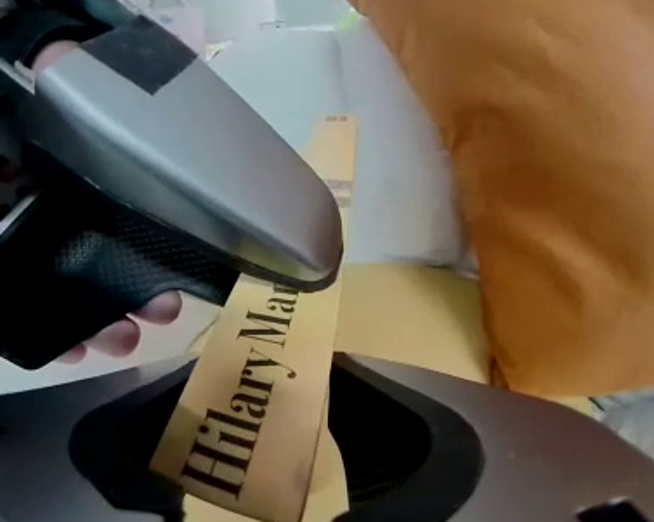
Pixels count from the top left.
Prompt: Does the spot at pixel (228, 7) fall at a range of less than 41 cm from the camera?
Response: no

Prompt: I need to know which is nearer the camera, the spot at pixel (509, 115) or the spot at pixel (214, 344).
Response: the spot at pixel (214, 344)

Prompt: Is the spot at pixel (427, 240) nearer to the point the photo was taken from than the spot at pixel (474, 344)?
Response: no

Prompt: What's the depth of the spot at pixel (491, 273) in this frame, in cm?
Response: approx. 20.2 cm

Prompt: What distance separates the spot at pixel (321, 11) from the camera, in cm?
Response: approx. 55.3 cm

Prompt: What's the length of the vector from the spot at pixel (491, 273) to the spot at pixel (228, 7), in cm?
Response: approx. 104.2 cm

